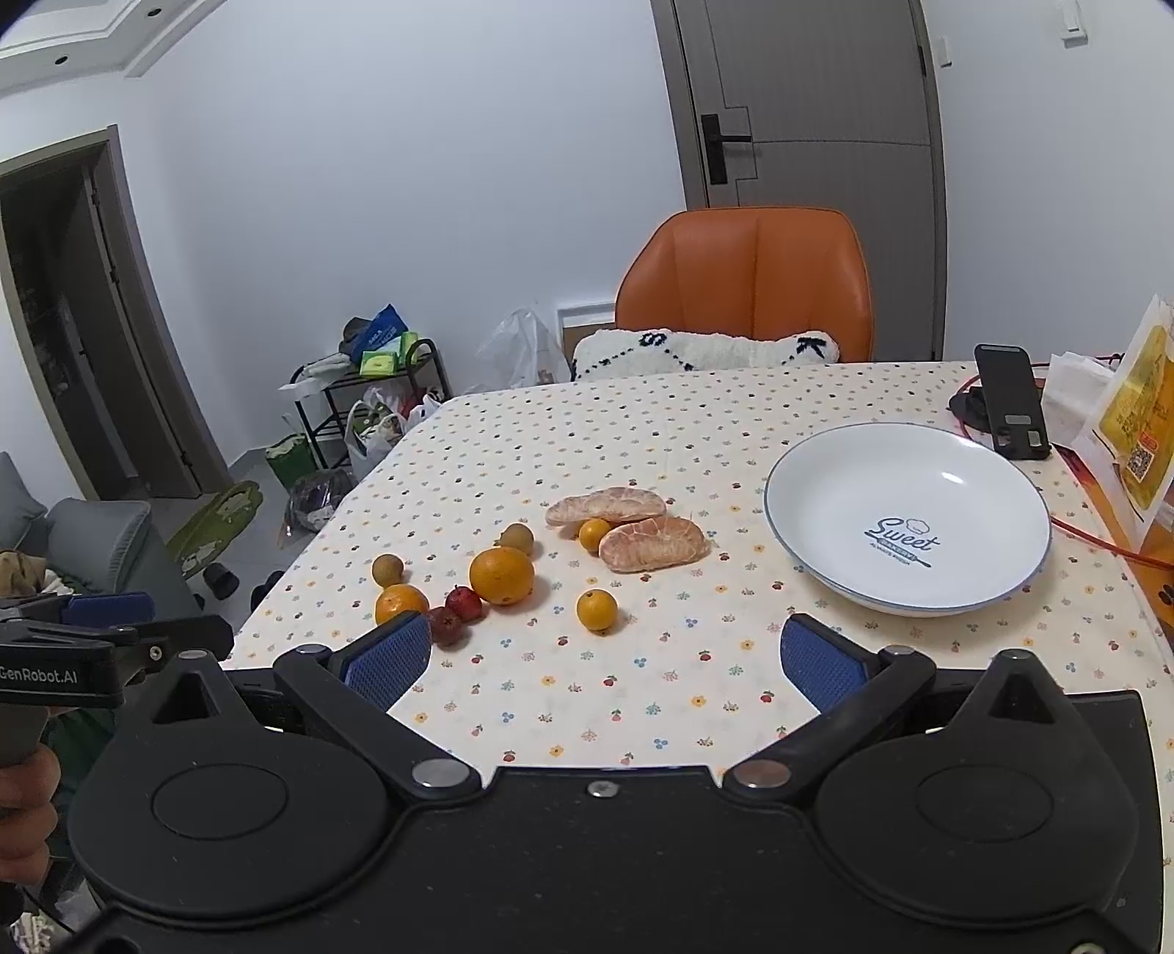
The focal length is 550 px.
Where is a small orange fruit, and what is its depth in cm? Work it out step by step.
Position in the image: (503, 571)
Edge pixels: (469, 576), (534, 576)
Size in pixels = 534 - 469 = 65 px
Real size ≈ 4.4 cm
Depth = focal length * real size / size in pixels = 550 * 4.4 / 65 = 37.2 cm
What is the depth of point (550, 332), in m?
1.87
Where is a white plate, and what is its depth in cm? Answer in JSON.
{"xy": [910, 518], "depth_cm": 35.8}
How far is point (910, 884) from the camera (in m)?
0.03
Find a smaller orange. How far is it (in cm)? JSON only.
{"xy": [593, 531], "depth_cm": 39.6}
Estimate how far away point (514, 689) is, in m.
0.31
